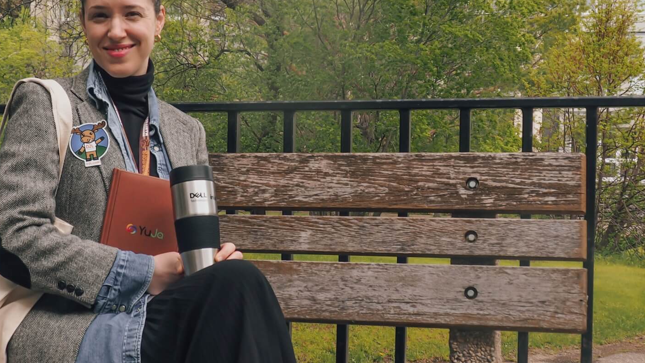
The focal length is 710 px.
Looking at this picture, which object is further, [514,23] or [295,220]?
[514,23]

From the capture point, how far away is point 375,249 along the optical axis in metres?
2.35

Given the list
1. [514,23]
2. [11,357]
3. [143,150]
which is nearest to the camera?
[11,357]

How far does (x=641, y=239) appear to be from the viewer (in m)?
13.9

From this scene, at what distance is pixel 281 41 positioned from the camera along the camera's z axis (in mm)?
14677

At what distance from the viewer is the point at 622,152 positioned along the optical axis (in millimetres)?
12799

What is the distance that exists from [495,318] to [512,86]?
16.9m

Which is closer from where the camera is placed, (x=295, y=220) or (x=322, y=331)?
(x=295, y=220)

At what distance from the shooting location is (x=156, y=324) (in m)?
1.71

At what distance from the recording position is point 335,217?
234cm

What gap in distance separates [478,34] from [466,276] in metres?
13.4

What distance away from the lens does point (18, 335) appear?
175 centimetres

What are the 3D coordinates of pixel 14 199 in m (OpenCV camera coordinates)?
(-0.76, 0.04, 1.73)

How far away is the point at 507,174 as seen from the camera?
2317mm

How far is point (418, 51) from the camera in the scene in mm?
14811

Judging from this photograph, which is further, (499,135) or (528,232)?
(499,135)

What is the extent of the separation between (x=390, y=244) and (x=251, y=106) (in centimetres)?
69

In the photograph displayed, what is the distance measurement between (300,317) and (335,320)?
11 cm

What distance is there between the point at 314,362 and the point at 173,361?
228 inches

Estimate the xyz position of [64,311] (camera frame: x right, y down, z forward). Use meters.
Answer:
(-0.67, 0.34, 1.83)

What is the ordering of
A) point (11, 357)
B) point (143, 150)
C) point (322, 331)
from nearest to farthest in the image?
point (11, 357), point (143, 150), point (322, 331)

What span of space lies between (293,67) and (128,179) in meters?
13.6

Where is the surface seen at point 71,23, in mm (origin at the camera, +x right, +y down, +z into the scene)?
(-5552, -3510, 15442)
